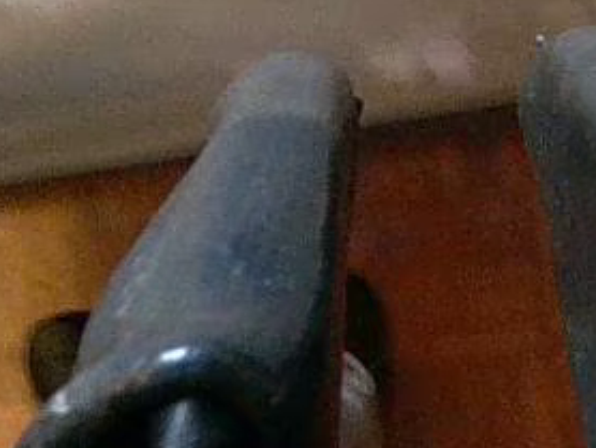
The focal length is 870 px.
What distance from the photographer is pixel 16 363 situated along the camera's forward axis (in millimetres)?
736

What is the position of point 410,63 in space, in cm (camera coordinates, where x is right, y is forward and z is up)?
(4.3, 32.0, 6.1)

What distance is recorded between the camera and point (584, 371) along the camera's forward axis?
7.5cm

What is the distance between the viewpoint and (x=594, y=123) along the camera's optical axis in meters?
0.072

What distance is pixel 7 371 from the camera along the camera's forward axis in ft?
2.421

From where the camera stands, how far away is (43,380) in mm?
719

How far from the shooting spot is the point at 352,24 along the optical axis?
29.7cm

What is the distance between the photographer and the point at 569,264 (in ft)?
0.259

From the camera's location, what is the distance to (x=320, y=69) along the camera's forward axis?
8.5 centimetres

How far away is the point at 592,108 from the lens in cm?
7.3
